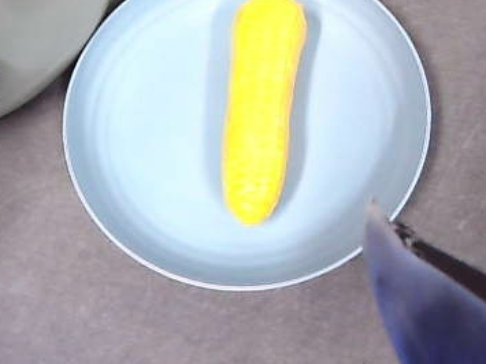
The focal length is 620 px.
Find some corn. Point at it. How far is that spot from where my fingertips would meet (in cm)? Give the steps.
Where the fingertips would meet: pixel (153, 232), depth ≈ 13.4 cm
Corn: pixel (263, 106), depth ≈ 32.3 cm
Forward = object depth - fingertip depth = 32.3 - 13.4 = 18.9 cm
Right of the fingertips ≈ 5.7 cm
Down from the fingertips ≈ -3.0 cm
Total distance = sqrt(forward^2 + right^2 + down^2) = sqrt(18.9^2 + 5.7^2 + (-3.0)^2) = 20.0 cm
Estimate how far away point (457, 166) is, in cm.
32.8
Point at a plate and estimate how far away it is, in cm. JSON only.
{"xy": [144, 101], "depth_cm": 37.7}
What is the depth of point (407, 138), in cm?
32.7
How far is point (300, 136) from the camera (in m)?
0.348
